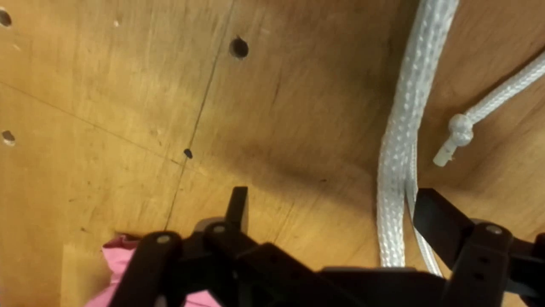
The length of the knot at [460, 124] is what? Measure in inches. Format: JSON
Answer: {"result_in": 0.6}
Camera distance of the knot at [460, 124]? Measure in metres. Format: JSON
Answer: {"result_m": 0.146}
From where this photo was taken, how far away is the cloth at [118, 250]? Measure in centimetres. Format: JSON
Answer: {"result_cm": 22.2}
